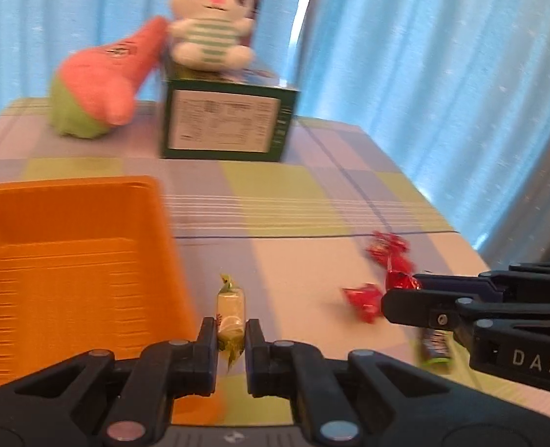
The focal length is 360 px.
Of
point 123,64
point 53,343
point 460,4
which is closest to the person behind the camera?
point 53,343

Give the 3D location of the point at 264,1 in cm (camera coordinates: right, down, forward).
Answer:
(-1.0, -46.2, 66.2)

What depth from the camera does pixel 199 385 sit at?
91 mm

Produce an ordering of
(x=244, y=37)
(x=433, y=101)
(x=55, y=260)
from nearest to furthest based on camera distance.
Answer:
1. (x=55, y=260)
2. (x=244, y=37)
3. (x=433, y=101)

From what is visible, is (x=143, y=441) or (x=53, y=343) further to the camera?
(x=53, y=343)

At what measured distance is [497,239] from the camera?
1185 mm

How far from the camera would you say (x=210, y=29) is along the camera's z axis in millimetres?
464

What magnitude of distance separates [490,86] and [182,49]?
839 millimetres

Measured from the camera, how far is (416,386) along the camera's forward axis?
0.257 ft

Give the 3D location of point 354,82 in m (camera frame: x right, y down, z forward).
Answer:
(0.206, -0.353, 0.857)

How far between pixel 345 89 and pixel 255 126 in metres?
0.431

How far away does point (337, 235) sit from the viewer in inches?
19.34

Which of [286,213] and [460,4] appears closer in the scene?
[286,213]

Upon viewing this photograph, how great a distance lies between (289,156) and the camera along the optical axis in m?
0.639

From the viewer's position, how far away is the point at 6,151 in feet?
1.472

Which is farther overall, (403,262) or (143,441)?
(403,262)

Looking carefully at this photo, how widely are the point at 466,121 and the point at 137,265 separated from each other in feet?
3.110

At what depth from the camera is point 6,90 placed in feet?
2.572

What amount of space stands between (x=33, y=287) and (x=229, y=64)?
1.298ft

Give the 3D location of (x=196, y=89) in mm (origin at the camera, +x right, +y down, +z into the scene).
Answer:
(-107, -190, 483)

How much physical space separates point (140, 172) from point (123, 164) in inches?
1.31

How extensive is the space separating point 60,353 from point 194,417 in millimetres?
148

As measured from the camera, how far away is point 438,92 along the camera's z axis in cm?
82.9
